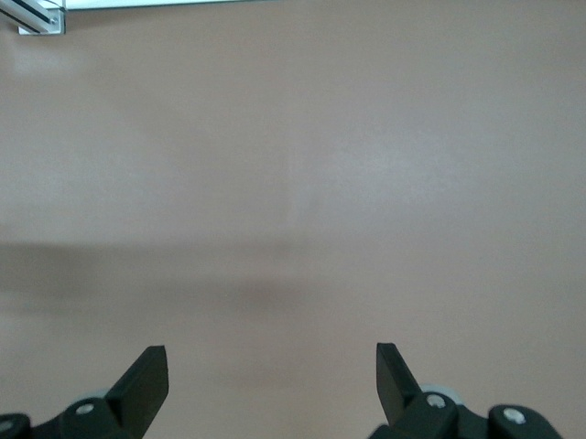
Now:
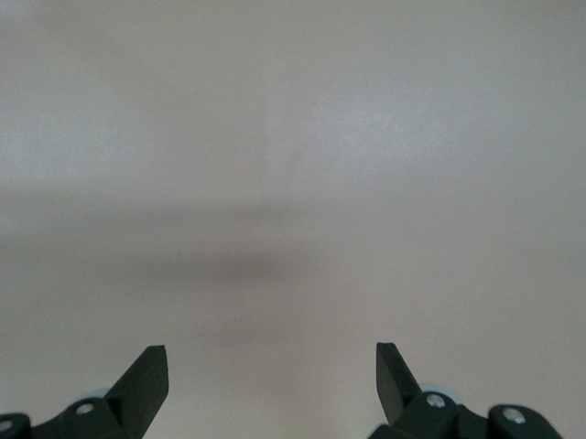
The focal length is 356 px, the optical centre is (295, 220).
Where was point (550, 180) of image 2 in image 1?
[570, 226]
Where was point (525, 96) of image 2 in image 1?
[539, 144]
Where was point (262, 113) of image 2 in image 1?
[283, 159]
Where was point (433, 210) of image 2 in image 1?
[452, 254]
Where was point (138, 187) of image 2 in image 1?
[163, 227]
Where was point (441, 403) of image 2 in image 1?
on the gripper
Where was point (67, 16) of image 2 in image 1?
[107, 72]
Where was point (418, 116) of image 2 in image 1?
[435, 163]
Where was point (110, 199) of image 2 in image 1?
[135, 239]
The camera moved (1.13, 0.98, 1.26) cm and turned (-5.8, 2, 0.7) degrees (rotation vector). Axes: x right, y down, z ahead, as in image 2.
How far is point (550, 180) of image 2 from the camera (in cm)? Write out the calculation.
In image 1: (570, 226)
Lens distortion: small
Corrected for the turn = (570, 226) rotated by (5.8, -2, -0.7) degrees = (552, 187)
Shift in y = 187 - 180 = 7 px, too small to triangulate
Depth ≈ 57.2 cm
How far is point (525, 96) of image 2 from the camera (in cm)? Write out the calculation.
In image 1: (539, 144)
Lens distortion: small
Corrected for the turn = (539, 144) rotated by (5.8, -2, -0.7) degrees = (526, 105)
Shift in y = 105 - 96 = 9 px, too small to triangulate
Depth ≈ 55.5 cm
